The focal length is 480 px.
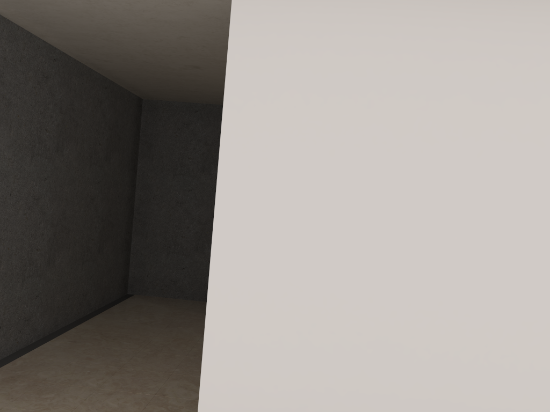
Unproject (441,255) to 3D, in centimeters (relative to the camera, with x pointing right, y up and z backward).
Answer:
(73, -22, -210)

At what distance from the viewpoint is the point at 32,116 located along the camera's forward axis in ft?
12.3

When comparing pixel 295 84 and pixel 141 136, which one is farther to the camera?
pixel 141 136

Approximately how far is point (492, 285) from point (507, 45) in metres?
1.04

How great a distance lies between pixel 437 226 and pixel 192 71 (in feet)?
10.0

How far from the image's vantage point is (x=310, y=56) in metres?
2.13

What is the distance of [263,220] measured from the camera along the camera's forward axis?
2158mm

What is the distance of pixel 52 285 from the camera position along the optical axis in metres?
4.27

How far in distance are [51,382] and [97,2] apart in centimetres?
253

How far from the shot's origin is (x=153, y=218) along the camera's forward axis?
6.07 m

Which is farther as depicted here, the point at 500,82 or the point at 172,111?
the point at 172,111

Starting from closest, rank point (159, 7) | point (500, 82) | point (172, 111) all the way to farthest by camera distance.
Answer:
1. point (500, 82)
2. point (159, 7)
3. point (172, 111)

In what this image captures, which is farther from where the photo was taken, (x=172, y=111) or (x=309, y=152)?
(x=172, y=111)

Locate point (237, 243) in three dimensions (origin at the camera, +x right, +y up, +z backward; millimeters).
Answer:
(-170, -172, -2169)

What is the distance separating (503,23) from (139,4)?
203 centimetres

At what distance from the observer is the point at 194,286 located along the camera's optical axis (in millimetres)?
6041

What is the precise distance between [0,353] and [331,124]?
313 centimetres

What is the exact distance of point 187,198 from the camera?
603 cm

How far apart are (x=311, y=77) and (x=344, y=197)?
56 cm

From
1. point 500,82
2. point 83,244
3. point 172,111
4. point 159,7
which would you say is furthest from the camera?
point 172,111

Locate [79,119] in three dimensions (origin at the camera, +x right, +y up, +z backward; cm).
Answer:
(-184, 82, -449)

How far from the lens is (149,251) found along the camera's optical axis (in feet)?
19.9

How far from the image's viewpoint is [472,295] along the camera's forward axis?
2.09 metres
